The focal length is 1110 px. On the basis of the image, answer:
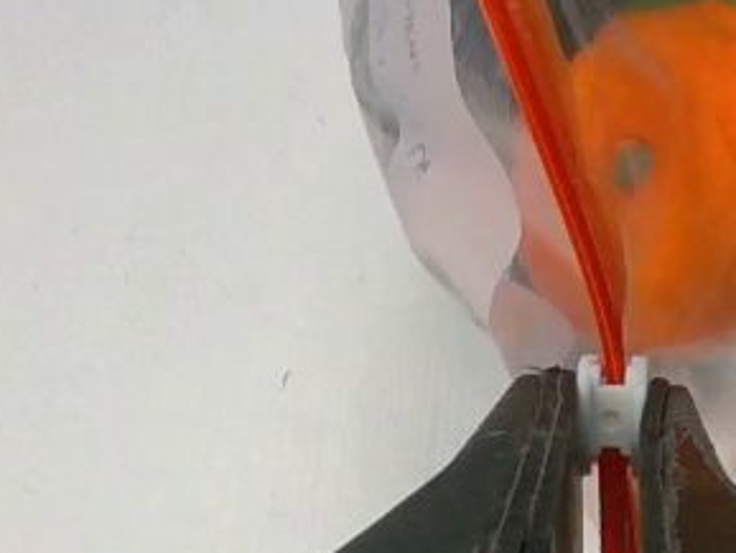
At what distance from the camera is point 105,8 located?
53.6cm

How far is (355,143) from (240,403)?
115 mm

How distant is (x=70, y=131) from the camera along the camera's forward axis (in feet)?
1.74

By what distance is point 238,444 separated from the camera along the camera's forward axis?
1.543ft

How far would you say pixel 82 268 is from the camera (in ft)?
1.69

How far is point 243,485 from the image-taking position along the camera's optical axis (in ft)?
1.53

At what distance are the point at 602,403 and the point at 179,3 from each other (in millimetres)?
427

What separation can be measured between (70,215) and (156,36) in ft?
0.28

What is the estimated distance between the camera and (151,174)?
1.674 ft

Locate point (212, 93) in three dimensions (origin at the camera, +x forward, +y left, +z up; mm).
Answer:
(505, 63, 79)

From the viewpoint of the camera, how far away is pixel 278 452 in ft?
1.52

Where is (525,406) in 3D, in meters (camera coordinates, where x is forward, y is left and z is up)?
(0.126, -0.018, -0.015)

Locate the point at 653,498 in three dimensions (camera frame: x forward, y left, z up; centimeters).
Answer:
(9.9, -2.6, -2.1)

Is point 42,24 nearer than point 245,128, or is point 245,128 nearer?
point 245,128

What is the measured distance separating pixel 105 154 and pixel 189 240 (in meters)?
0.06

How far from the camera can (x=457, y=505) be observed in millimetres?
98

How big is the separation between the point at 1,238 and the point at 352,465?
0.20 metres

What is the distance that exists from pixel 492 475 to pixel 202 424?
1.257 ft

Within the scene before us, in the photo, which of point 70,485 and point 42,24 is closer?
point 70,485

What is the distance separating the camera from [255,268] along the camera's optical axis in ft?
1.58
